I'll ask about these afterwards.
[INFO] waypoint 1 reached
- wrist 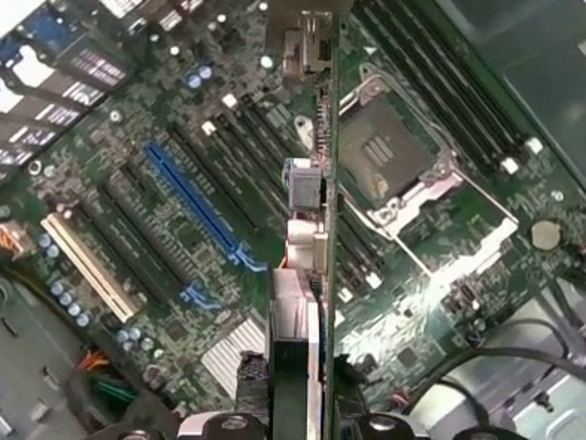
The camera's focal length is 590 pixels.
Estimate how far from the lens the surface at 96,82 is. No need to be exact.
14 in

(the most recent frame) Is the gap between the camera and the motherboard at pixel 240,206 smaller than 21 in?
yes

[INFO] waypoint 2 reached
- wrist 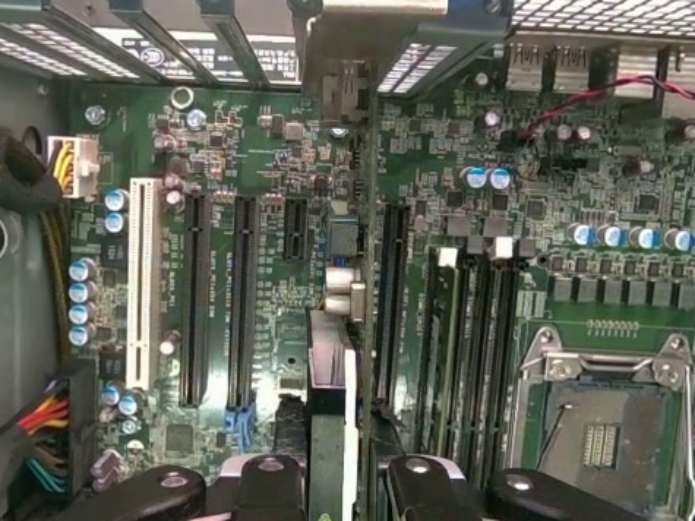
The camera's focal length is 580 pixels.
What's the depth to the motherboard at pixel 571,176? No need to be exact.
9 in

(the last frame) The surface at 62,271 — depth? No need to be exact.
9 in

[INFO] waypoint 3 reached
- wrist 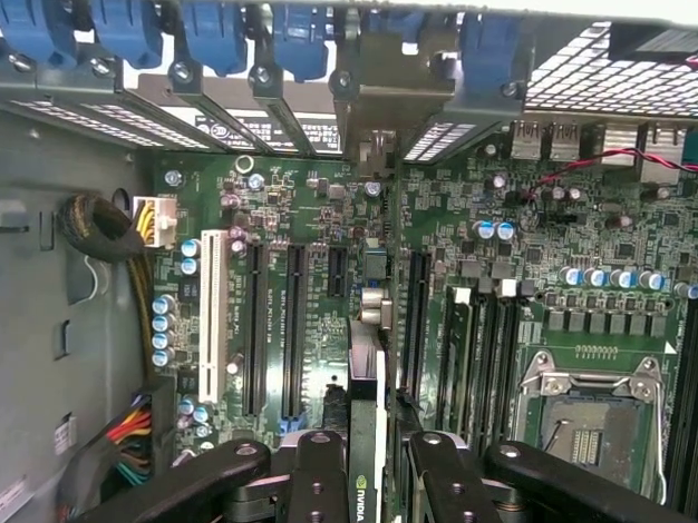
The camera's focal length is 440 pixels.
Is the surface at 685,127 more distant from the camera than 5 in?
yes

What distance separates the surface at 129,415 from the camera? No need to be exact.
8 in

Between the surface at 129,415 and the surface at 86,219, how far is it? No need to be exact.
4 in

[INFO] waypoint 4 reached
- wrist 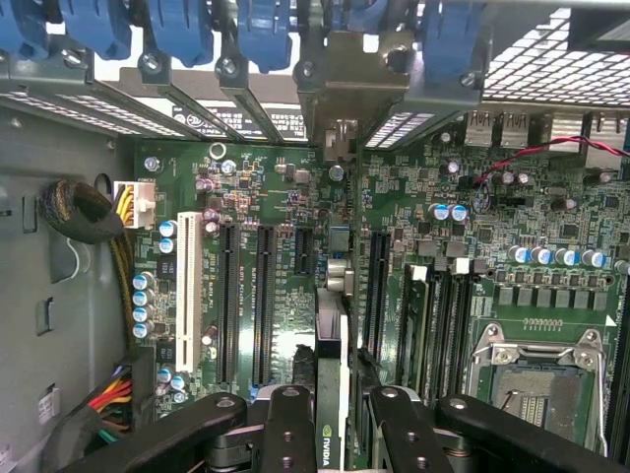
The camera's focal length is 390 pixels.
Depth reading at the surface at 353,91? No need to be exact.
4 in

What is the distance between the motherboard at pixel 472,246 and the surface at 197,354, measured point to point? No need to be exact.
6 in

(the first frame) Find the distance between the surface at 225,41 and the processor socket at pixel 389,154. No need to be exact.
5 in

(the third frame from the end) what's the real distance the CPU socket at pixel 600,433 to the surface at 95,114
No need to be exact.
10 in

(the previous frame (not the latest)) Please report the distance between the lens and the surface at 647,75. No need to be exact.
5 in

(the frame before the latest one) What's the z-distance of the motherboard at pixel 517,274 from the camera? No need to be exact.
9 in

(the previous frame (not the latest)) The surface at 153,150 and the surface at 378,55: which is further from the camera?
the surface at 153,150

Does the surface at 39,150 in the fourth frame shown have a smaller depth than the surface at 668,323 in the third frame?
yes

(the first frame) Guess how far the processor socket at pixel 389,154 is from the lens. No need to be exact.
15 in

